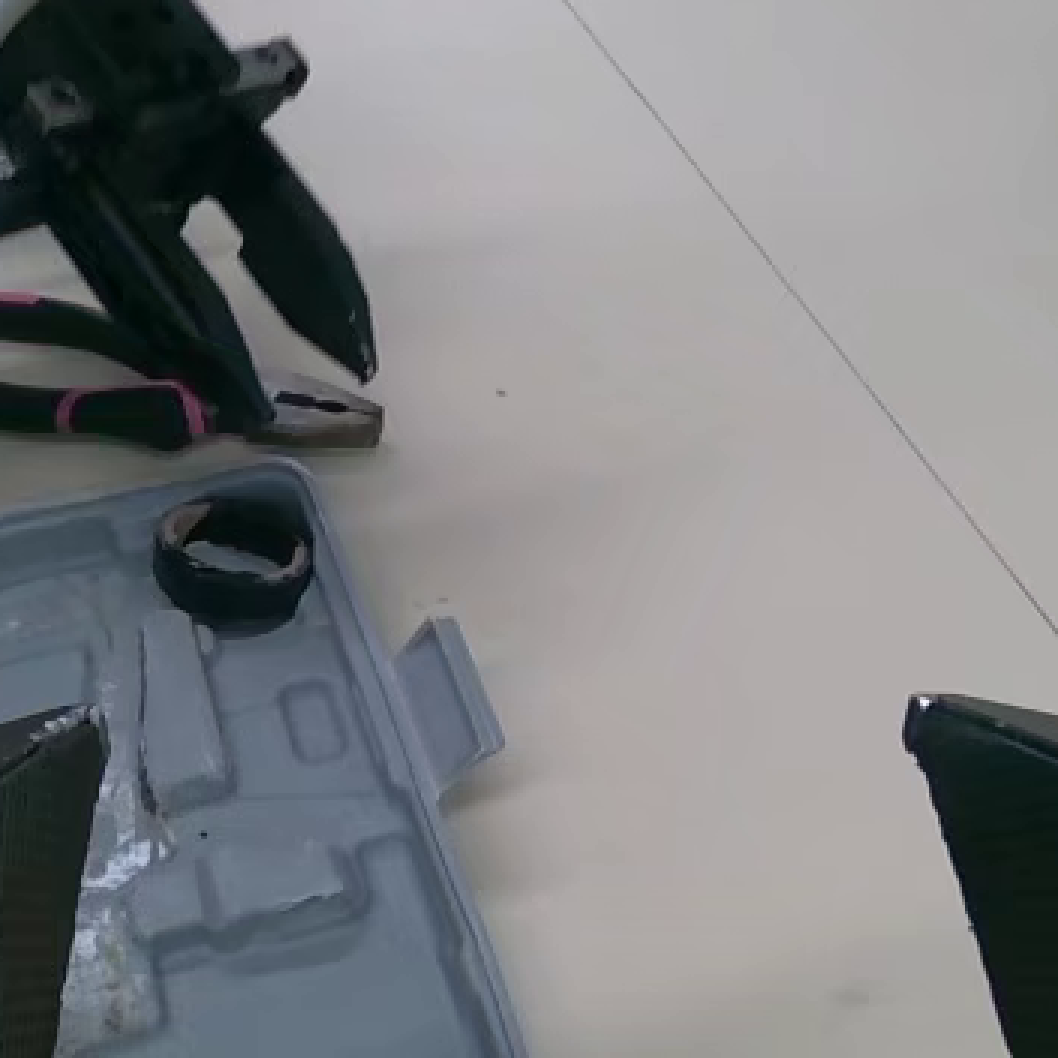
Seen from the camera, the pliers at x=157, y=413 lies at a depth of 35 cm.
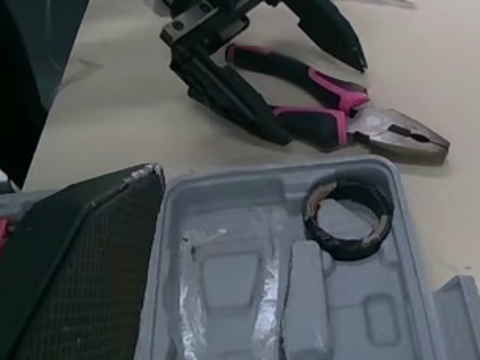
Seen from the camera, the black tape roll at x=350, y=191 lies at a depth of 31 cm.
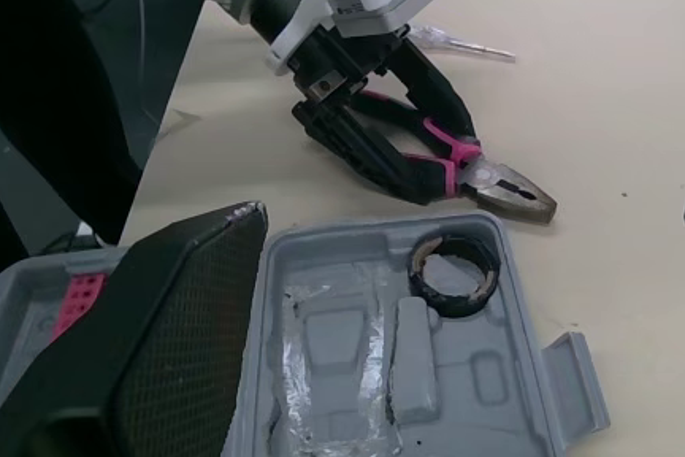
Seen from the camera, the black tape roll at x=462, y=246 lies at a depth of 31 cm.
